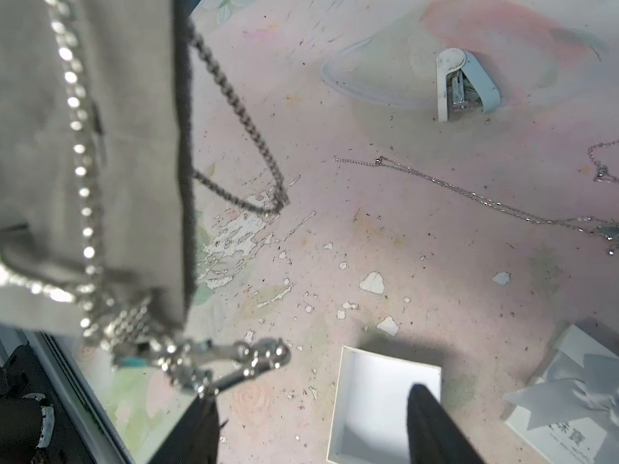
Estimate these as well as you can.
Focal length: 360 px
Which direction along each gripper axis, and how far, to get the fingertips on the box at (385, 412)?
right by 2.4 in; down by 6.8 in; forward by 4.5 in
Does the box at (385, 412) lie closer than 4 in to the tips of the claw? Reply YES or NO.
NO
